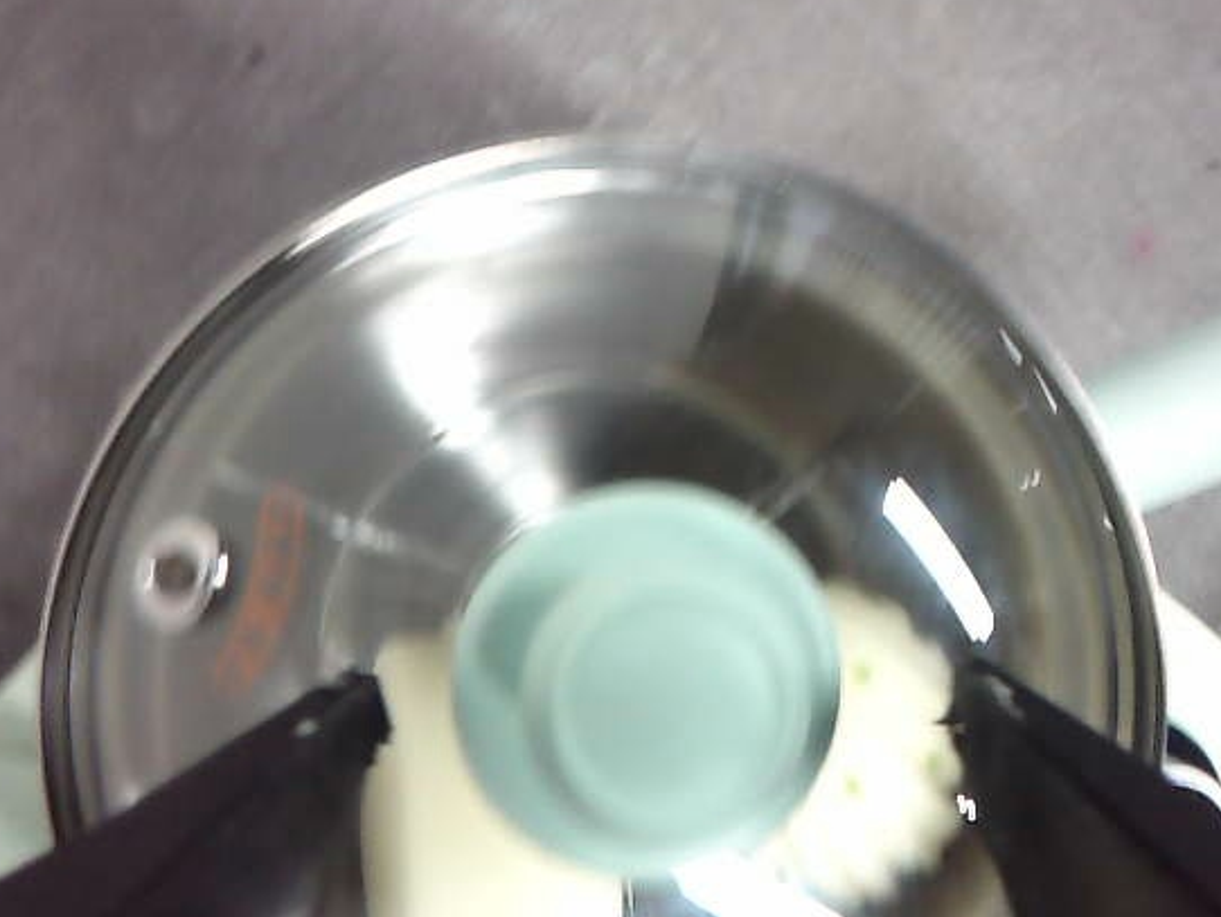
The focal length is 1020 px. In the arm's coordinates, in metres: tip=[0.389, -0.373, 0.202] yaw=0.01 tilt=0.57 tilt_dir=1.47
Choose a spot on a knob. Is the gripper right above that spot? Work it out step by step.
Knob: at (649, 679)
Going straight down, the gripper lands at: (673, 697)
Error right in the image ~ -0.004 m
Error up in the image ~ 0.002 m
Image right, in the arm's axes = (cos(yaw), sin(yaw)) = (cos(0.01), sin(0.01)) = (1.000, 0.010)
Image up, in the arm's axes = (-sin(yaw), cos(yaw)) = (-0.010, 1.000)
Move = error right * image right + error up * image up = -0.004 * (1.000, 0.010) + 0.002 * (-0.010, 1.000) = (-0.004, 0.002) m
Goal = tip + move = (0.389, -0.373) + (-0.004, 0.002) = (0.385, -0.371) m
Length of the move = sqrt((-0.004)**2 + 0.002**2) = 0.004 m
Lined up (within 0.02 m)? 0.004 < 0.02, so yes
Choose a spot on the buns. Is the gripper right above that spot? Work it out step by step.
Buns: at (886, 746)
Going straight down, the gripper lands at: (673, 697)
Error right in the image ~ 0.040 m
Error up in the image ~ -0.009 m
Image right, in the arm's axes = (cos(yaw), sin(yaw)) = (cos(0.01), sin(0.01)) = (1.000, 0.010)
Image up, in the arm's axes = (-sin(yaw), cos(yaw)) = (-0.010, 1.000)
Move = error right * image right + error up * image up = 0.040 * (1.000, 0.010) + (-0.009) * (-0.010, 1.000) = (0.040, -0.009) m
Goal = tip + move = (0.389, -0.373) + (0.040, -0.009) = (0.429, -0.382) m
Length of the move = sqrt(0.040**2 + (-0.009)**2) = 0.041 m
Lined up (within 0.02 m)? 0.041 >= 0.02, so no
